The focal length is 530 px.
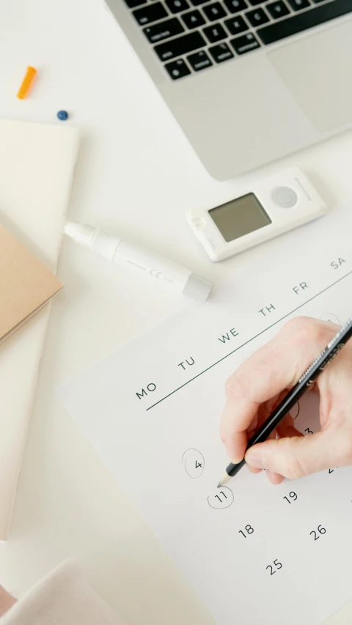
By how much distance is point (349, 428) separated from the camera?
380mm

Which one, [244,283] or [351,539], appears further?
[244,283]

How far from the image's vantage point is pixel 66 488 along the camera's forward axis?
1.33 feet

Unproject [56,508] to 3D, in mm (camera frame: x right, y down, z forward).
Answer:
(-91, 149, 401)

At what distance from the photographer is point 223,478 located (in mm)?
411

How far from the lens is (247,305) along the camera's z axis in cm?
47

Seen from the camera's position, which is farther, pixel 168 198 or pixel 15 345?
pixel 168 198

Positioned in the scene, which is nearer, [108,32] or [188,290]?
[188,290]

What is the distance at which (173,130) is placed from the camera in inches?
21.2

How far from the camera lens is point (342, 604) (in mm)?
396

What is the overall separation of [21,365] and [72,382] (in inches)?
1.7

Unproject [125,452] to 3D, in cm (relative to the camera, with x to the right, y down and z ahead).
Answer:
(-4, 11, 41)

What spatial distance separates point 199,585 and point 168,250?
0.28 m

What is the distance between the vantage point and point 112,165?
1.70ft

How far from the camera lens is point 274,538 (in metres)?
0.40

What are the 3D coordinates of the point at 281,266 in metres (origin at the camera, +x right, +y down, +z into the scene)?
(0.10, -0.04, 0.49)

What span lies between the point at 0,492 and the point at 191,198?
1.02ft

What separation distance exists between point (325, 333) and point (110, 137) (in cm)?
29

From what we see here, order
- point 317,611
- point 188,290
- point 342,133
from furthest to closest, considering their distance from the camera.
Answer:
point 342,133 → point 188,290 → point 317,611

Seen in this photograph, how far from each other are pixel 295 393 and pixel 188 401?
0.10 metres

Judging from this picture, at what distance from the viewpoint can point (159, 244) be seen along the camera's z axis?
0.49 m

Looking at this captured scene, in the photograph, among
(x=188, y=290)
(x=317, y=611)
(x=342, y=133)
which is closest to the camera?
(x=317, y=611)

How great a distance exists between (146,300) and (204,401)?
0.10m
